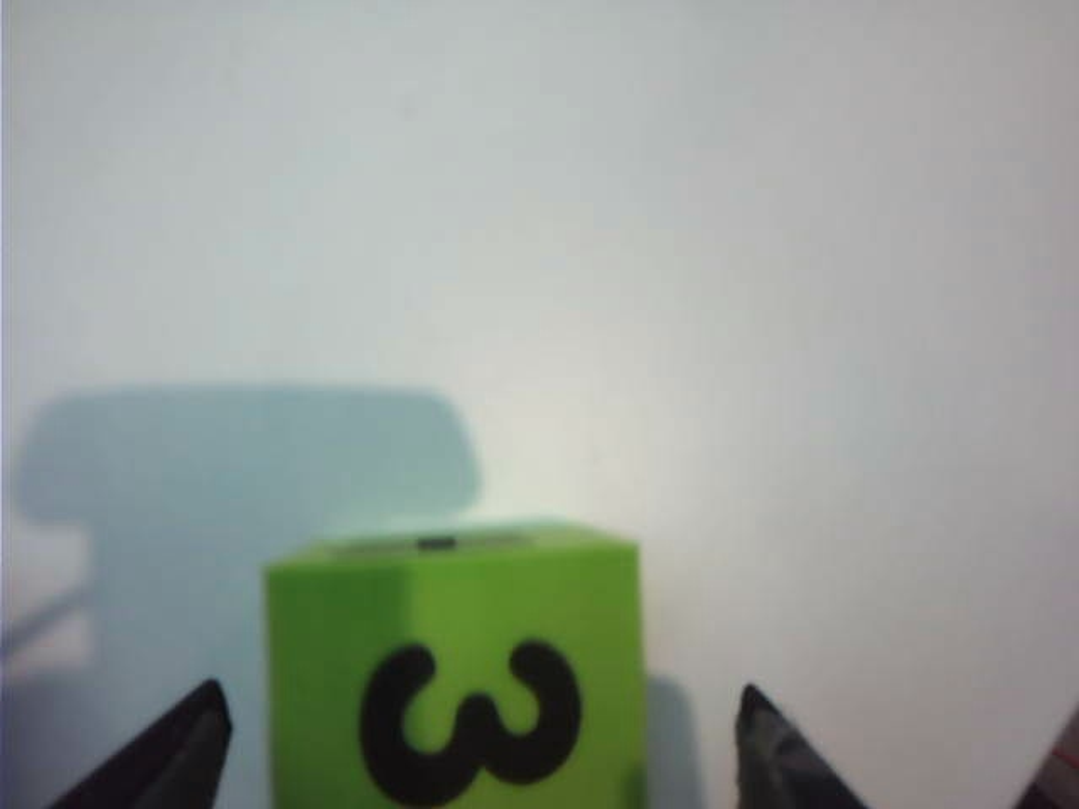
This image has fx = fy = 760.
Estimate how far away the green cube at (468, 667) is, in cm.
10.1
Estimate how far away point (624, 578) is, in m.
0.11
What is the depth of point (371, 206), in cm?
15.3
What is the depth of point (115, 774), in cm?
7.8
